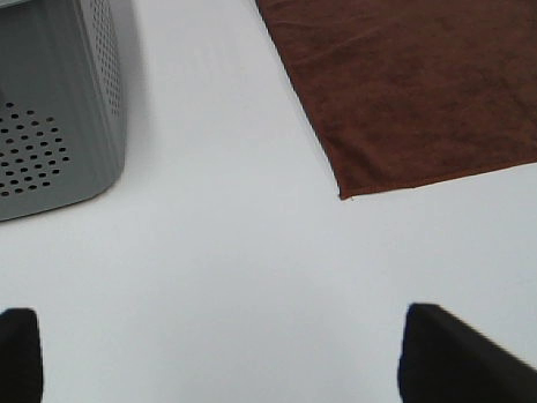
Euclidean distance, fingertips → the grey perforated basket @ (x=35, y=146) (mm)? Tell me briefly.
Approximately 323 mm.

